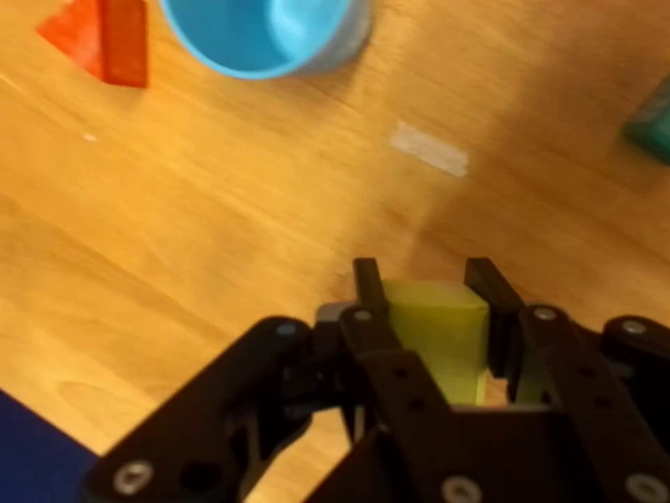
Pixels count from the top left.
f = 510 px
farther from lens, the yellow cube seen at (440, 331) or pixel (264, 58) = pixel (264, 58)
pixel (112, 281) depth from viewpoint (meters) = 0.350
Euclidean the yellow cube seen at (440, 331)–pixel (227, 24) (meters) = 0.181
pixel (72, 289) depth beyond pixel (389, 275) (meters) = 0.070
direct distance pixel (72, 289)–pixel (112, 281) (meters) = 0.035
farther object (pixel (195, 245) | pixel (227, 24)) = pixel (195, 245)
